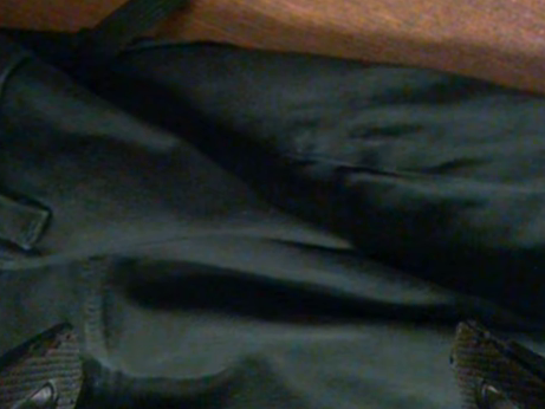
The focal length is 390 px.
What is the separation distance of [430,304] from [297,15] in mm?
137

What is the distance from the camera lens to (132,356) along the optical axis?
6.53 inches

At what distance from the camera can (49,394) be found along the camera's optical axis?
0.267ft

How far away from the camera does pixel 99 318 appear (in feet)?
0.530

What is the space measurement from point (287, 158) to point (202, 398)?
0.387ft

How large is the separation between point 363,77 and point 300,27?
3.4 centimetres

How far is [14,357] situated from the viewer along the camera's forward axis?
73mm

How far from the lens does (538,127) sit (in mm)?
166

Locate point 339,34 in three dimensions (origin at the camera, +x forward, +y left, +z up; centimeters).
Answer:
(16.1, -2.8, 7.1)

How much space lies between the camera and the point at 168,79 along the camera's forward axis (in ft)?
0.542

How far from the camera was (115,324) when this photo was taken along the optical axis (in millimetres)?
162

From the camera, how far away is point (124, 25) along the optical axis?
15.5 centimetres

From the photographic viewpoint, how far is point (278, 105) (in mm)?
167

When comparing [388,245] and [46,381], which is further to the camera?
[388,245]

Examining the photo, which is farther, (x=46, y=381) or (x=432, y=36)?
(x=432, y=36)

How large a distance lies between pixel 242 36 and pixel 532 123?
13.0 cm

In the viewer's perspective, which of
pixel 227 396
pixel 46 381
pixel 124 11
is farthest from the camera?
pixel 227 396

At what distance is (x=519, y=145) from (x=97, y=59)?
18.5 centimetres

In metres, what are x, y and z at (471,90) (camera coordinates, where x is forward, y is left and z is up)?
(0.164, -0.085, 0.049)

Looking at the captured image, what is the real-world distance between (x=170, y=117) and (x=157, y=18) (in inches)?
1.57

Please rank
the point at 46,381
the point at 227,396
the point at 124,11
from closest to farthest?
the point at 46,381, the point at 124,11, the point at 227,396

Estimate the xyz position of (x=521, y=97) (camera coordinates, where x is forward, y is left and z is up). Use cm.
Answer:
(16.4, -10.7, 4.6)

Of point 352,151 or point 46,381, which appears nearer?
point 46,381
